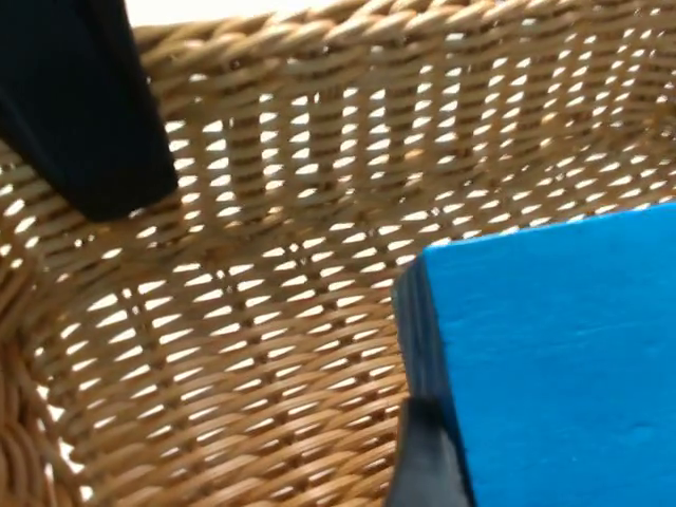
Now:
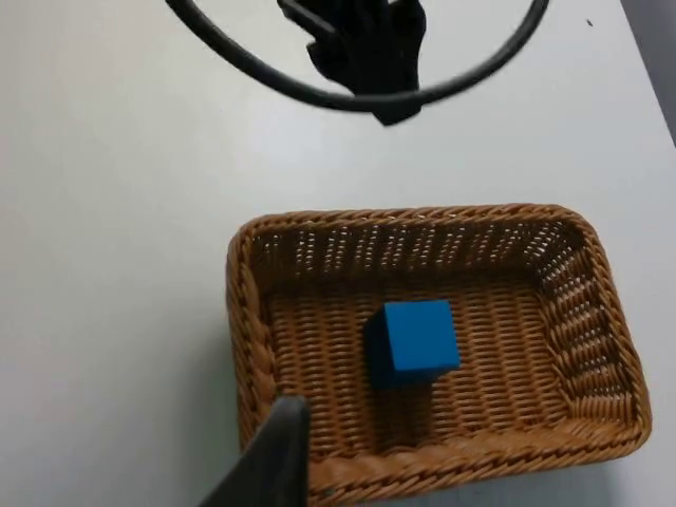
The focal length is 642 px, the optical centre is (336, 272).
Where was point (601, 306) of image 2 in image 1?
out of view
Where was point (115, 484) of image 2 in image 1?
out of view
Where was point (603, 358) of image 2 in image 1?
out of view
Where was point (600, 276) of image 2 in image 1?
out of view
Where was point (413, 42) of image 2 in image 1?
moved
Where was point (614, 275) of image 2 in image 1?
out of view
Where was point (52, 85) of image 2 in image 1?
out of view
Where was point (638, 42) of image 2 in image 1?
out of view
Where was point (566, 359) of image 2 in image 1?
out of view
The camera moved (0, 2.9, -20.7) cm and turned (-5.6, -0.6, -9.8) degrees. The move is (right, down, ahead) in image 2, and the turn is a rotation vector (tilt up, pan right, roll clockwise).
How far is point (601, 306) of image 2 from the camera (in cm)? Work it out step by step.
Match in image 1: out of view, so can't triangulate
Depth by eye ≈ 50.7 cm
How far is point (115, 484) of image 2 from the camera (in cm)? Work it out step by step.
Match in image 1: out of view, so can't triangulate
Depth by eye ≈ 42.3 cm
